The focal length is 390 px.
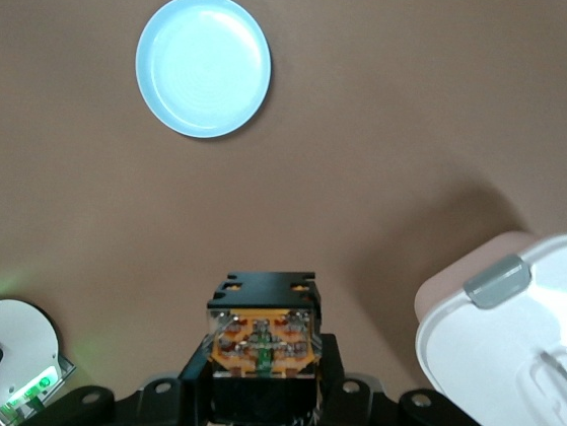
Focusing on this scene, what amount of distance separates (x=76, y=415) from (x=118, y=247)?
549 millimetres

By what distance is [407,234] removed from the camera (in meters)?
0.559

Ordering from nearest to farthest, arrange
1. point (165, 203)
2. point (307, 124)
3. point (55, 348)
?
point (307, 124), point (165, 203), point (55, 348)

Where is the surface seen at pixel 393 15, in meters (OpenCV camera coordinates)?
(0.144, -0.259, 0.514)

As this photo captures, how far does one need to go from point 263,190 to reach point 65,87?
325 millimetres

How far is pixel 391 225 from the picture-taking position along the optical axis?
56.0cm

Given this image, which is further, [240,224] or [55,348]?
[55,348]

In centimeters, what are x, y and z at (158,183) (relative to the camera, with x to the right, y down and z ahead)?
(-18.5, -4.4, 58.8)

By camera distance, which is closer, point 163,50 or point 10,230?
point 163,50

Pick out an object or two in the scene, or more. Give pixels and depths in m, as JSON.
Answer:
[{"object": "plate", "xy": [203, 66], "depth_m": 0.550}]

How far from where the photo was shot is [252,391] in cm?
12.5

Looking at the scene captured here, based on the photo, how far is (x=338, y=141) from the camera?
0.549m

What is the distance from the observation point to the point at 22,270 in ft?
2.092

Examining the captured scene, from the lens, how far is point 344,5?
51.9cm

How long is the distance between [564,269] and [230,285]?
39.7 centimetres

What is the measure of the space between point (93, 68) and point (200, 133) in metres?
0.185

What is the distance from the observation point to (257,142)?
1.843 feet

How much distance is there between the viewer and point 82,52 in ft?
1.866
